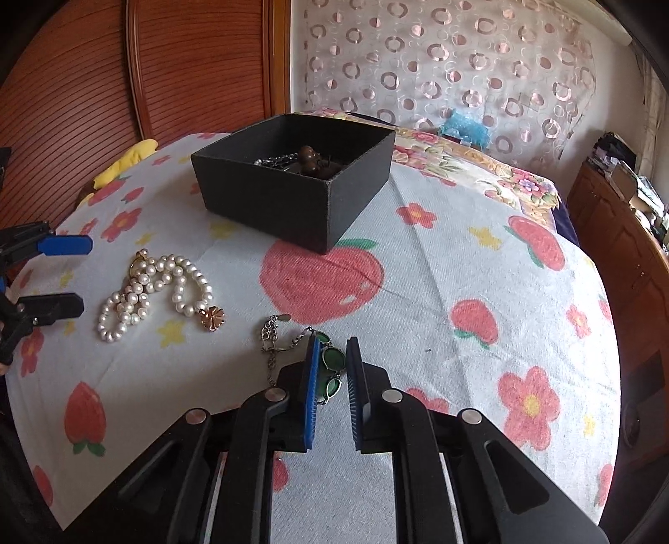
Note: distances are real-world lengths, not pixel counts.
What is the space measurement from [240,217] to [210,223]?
3.1 centimetres

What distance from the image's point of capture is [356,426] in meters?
0.073

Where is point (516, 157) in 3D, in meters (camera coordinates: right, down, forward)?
(1.363, -0.928, 1.388)

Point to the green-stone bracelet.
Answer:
(333, 368)

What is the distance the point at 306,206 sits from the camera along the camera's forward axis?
5.86 inches

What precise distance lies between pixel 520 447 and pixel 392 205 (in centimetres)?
20.9

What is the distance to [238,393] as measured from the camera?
113 millimetres

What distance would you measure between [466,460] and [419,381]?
0.069m

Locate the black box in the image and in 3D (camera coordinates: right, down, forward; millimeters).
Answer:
(293,196), at (-24, -51, 148)

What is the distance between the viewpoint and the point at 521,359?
0.409ft

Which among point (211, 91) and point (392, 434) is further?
point (211, 91)

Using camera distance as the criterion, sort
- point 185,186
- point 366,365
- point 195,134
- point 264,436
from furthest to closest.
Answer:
point 195,134, point 185,186, point 366,365, point 264,436

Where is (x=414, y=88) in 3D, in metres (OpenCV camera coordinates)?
(0.606, -1.433, 1.443)

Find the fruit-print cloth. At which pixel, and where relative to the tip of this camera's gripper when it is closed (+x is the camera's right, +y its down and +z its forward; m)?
(439, 292), offset (0.068, -0.030, 0.027)

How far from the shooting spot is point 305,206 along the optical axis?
5.87 inches

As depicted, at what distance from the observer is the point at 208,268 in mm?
165

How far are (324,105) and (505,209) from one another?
7.118 ft

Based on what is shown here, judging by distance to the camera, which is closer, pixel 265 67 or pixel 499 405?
pixel 499 405

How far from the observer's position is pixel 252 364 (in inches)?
4.89

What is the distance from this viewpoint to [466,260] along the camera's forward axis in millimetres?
177
